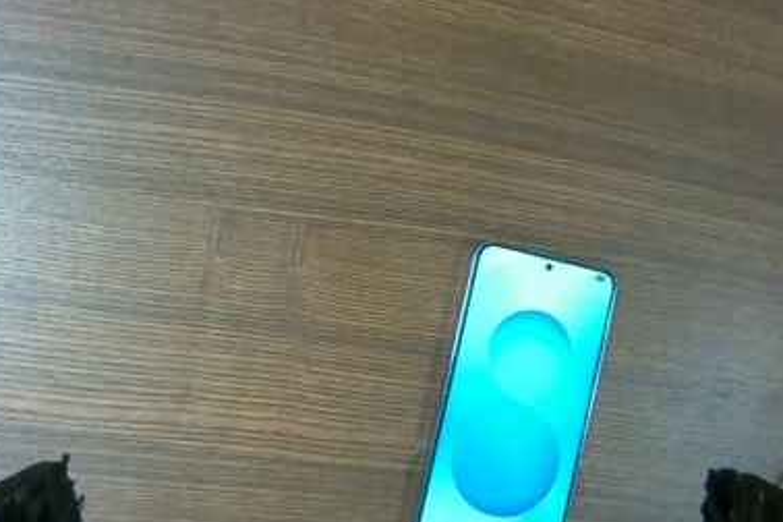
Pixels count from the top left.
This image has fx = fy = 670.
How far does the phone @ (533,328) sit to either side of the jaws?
0.060 m right

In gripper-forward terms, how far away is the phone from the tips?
0.195 m

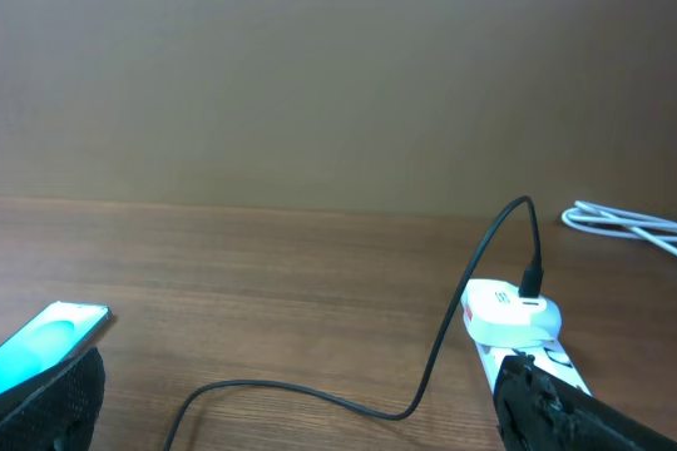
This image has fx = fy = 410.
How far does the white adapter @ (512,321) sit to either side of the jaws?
0.167 m right

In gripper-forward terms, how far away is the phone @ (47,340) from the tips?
0.214 m

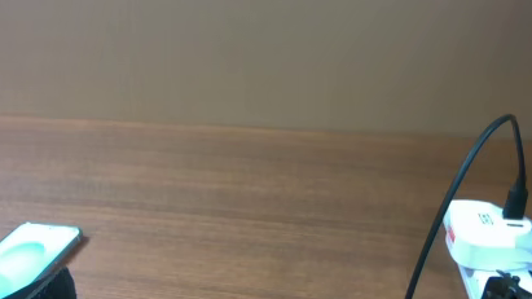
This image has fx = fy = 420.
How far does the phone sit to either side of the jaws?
0.226 m left

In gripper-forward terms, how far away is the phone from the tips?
0.221 m

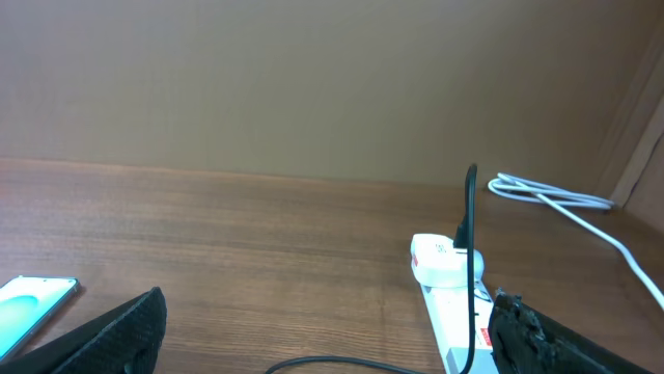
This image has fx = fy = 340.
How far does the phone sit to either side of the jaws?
0.288 m left

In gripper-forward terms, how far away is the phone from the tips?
0.176 m

